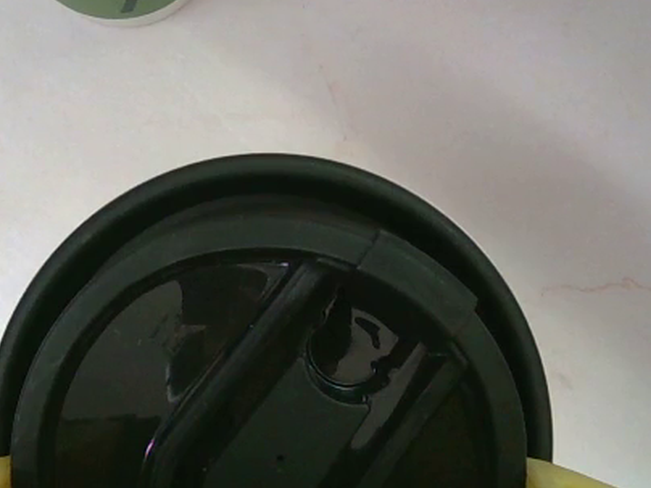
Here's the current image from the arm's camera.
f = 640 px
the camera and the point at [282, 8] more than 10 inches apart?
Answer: No.
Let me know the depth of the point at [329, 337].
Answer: 3.4 inches.
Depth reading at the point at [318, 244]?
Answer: 3.2 inches.
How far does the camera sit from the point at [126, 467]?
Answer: 3.2 inches.
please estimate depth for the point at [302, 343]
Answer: 3.3 inches.
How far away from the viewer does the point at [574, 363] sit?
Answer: 8.7 inches.
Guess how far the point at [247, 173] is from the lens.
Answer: 3.8 inches.
